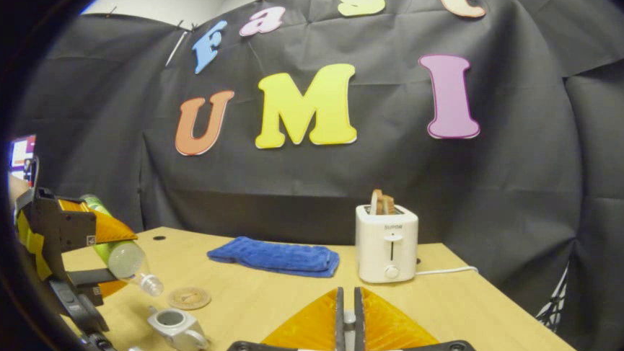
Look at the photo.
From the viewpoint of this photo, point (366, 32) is 26.7in away.
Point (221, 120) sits 34.1in from the camera.
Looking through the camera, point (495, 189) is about 18.8in away.
